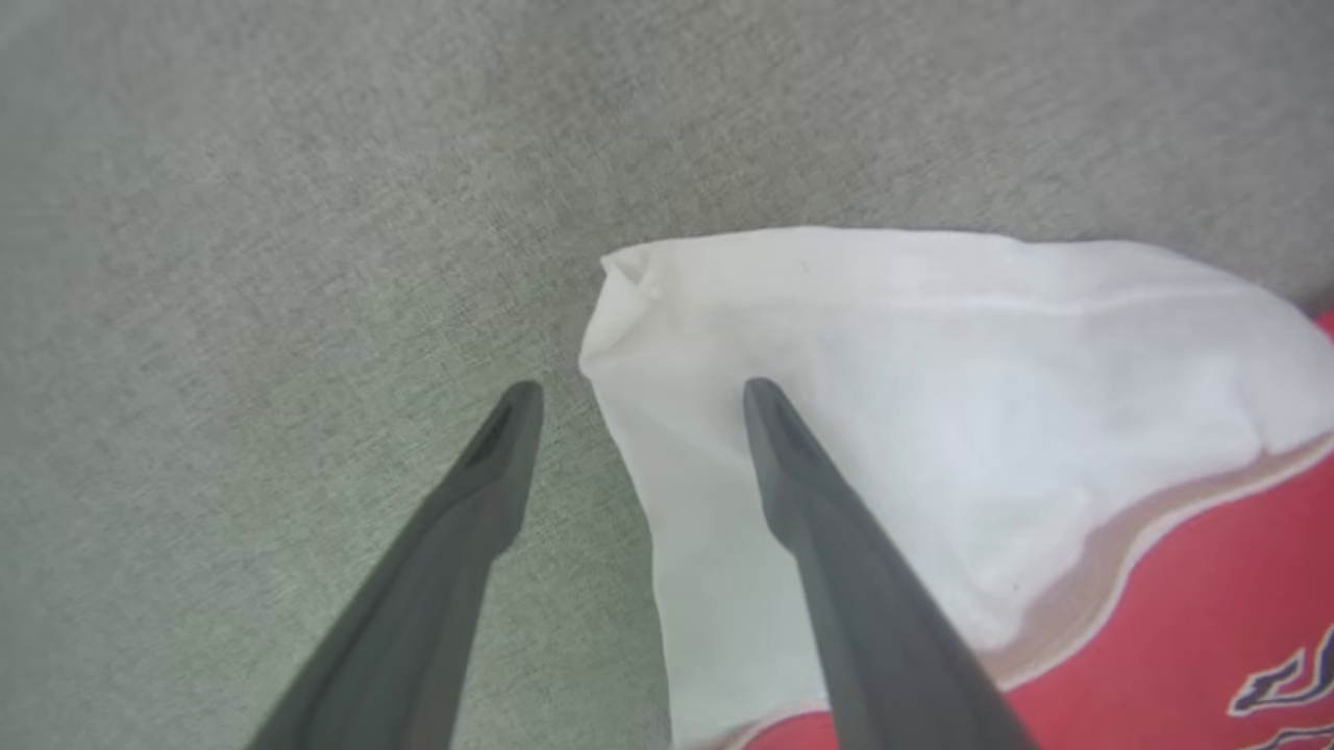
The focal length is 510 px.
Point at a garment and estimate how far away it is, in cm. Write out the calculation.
Location: (1030, 383)
Opposite edges: (933, 232), (1018, 681)
Size in pixels = √((1018 − 933)² + (681 − 232)²) = 457 px
Real size ≈ 11.0 cm
Depth = focal length × real size / size in pixels = 510 × 11.0 / 457 = 12.3 cm
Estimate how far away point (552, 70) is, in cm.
11.2
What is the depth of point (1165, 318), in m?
0.117
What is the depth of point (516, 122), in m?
0.113
